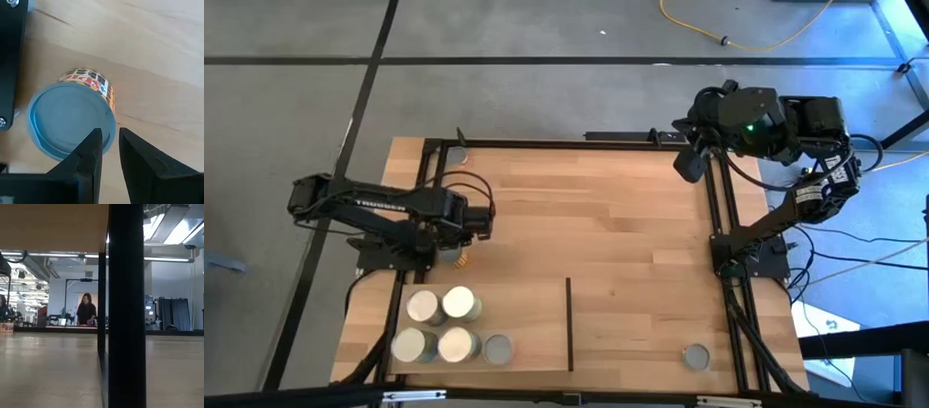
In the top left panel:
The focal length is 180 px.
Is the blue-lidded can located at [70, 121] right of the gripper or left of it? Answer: Left.
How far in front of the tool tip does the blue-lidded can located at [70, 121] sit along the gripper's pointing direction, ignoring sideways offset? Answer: Roughly 2.3 centimeters.
